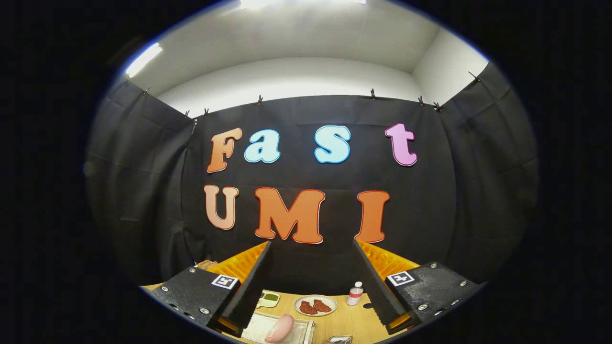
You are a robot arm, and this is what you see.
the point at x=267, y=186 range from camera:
30.1 inches
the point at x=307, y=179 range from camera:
29.2 inches
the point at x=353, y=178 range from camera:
28.0 inches
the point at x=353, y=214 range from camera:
26.5 inches
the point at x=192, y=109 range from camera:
48.8 inches
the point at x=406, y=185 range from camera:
26.2 inches
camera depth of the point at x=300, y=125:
32.6 inches
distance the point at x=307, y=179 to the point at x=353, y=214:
11.1 inches
